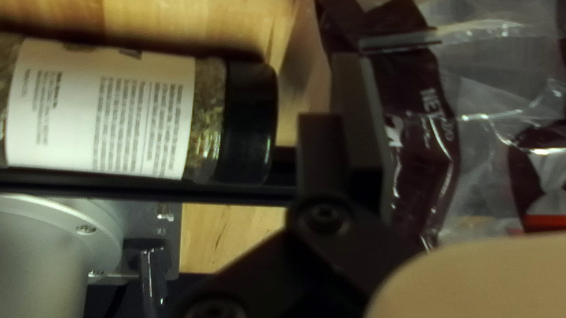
more distant: pixel column 134, row 230 or pixel column 326, row 286	Pixel column 134, row 230.
camera-nearest of pixel column 30, row 2 and pixel column 283, row 151	Pixel column 30, row 2.
depth of pixel column 265, row 45	25.7 cm.
sensor-to-pixel column 104, row 7 distance	23.8 cm.
pixel column 3, row 157 depth	23.4 cm.
direct distance pixel column 30, row 2–pixel column 3, row 157	5.2 cm.
